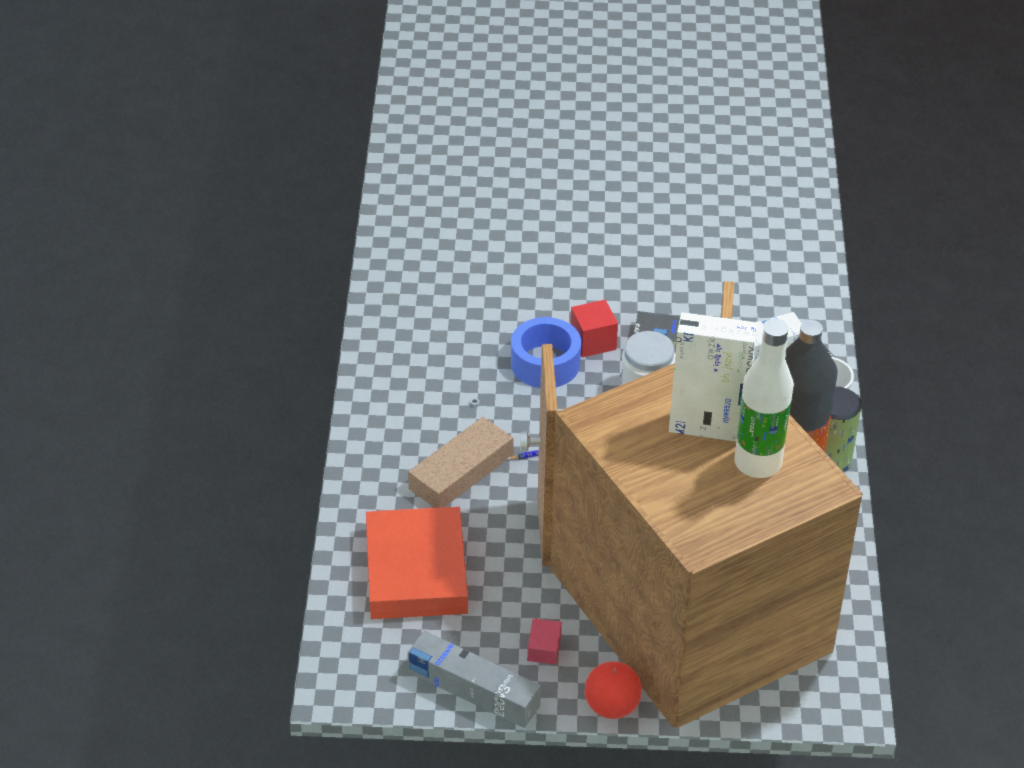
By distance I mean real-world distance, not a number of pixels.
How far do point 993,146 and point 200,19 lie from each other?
1.830 m

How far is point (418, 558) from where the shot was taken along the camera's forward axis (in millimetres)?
2979

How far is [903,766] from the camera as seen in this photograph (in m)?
3.610

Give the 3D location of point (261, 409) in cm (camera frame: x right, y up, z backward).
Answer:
(-48.0, -4.9, -417.7)

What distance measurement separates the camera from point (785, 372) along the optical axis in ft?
8.586

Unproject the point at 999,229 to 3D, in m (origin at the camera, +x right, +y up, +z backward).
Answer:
(1.021, 0.324, -4.569)

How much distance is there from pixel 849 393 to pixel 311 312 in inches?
61.30

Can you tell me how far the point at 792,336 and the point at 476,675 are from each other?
802 mm

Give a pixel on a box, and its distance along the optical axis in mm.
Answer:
(460, 463), 3107 mm

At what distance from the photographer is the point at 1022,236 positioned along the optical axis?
179.29 inches

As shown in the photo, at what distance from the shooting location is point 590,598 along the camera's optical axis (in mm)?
2925

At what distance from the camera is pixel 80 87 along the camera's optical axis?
4880 mm

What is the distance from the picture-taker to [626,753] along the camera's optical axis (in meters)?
3.623

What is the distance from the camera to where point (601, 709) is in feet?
9.204

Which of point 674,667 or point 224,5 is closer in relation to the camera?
point 674,667

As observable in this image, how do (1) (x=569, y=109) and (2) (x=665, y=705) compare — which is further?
(1) (x=569, y=109)

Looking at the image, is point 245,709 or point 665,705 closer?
point 665,705

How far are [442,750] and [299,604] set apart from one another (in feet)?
1.322
